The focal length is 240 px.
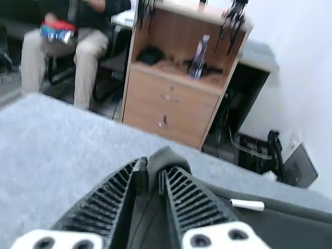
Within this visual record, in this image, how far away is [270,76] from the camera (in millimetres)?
1490

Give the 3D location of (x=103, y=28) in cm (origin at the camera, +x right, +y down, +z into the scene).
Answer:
(-36.0, -59.0, 150.7)

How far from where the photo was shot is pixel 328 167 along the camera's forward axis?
1.046 meters

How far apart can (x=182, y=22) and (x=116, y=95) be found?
80.0 cm

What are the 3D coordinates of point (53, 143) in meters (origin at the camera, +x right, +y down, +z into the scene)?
(-0.243, 0.050, 0.544)

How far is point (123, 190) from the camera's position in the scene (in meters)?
0.101

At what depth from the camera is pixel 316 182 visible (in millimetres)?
1101

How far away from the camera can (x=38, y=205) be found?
422 millimetres

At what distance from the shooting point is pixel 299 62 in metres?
1.388

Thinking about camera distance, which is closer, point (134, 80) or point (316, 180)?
point (316, 180)

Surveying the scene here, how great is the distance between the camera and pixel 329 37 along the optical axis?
1204mm

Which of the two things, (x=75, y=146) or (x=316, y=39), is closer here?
(x=75, y=146)

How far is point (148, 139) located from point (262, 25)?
1316 mm

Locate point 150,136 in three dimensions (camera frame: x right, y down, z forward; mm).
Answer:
(-23, 38, 607)

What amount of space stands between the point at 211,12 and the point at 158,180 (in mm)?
1229

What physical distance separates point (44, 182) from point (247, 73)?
4.749 ft

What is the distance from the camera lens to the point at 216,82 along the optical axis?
1334mm

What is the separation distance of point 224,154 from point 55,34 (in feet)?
4.202

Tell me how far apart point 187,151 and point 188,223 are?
0.499 metres

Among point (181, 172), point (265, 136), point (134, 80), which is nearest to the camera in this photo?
point (181, 172)

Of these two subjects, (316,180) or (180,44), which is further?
(180,44)

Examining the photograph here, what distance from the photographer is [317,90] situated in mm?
1267

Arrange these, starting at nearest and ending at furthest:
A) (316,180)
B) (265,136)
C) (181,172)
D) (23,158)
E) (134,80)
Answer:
(181,172)
(23,158)
(316,180)
(134,80)
(265,136)
